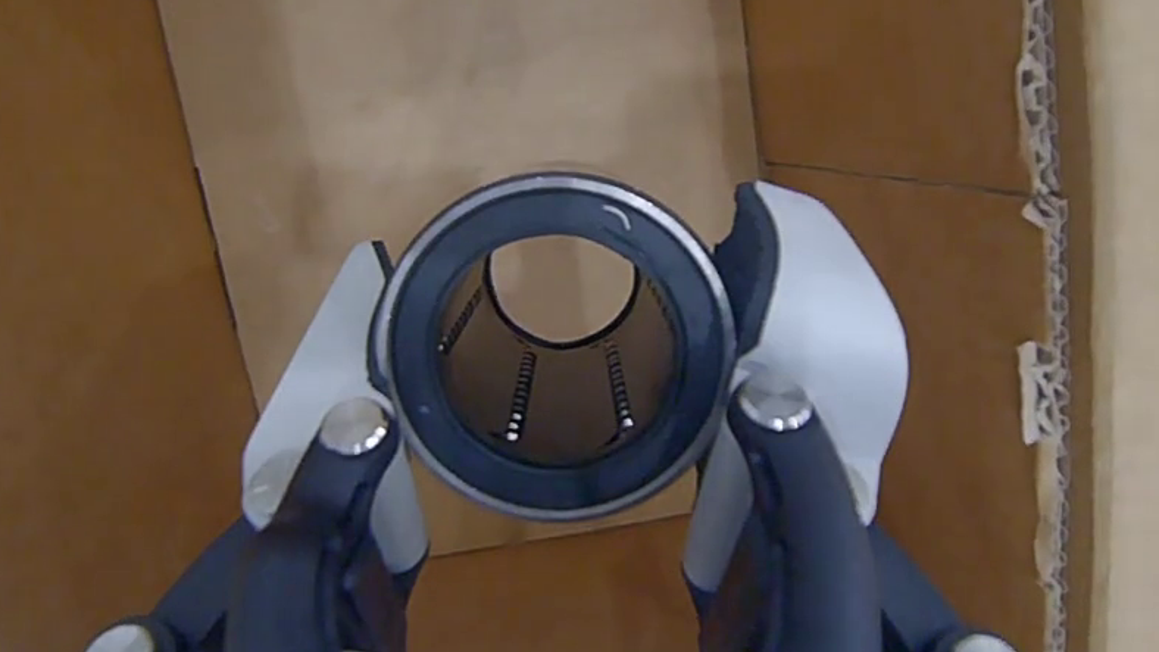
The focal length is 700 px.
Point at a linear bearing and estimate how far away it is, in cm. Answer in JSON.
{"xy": [411, 352], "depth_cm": 9.7}
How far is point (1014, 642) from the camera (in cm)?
16.2
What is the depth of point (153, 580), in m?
0.197
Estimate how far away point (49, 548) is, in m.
0.159
